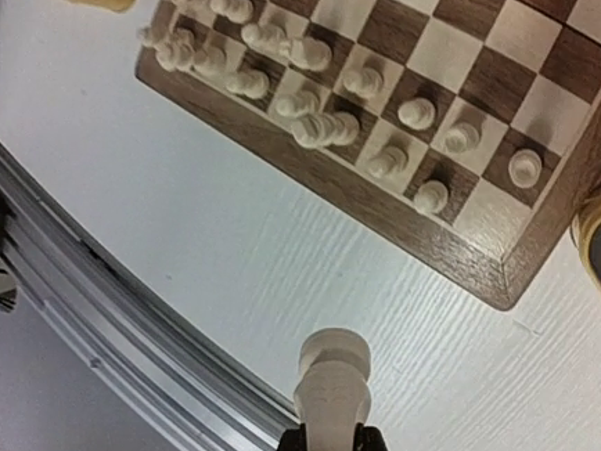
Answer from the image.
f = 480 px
the board seen at (533, 269) distance from lens = 22.3 cm
nearer the camera, the spot at pixel (389, 237) or the spot at pixel (75, 406) = The spot at pixel (389, 237)
nearer item, the spot at pixel (331, 245) vs the spot at pixel (85, 105) = The spot at pixel (331, 245)
depth of the spot at pixel (557, 79) = 19.9 cm
the spot at pixel (111, 412) to the board seen at (533, 269) straight line = 40.1 cm
range the spot at pixel (85, 105) to the spot at pixel (389, 237) = 28.6 cm
the spot at pixel (557, 79) to the spot at pixel (421, 309) dist = 15.4 cm
distance the spot at pixel (75, 406) to the spot at pixel (331, 245) = 35.9 cm
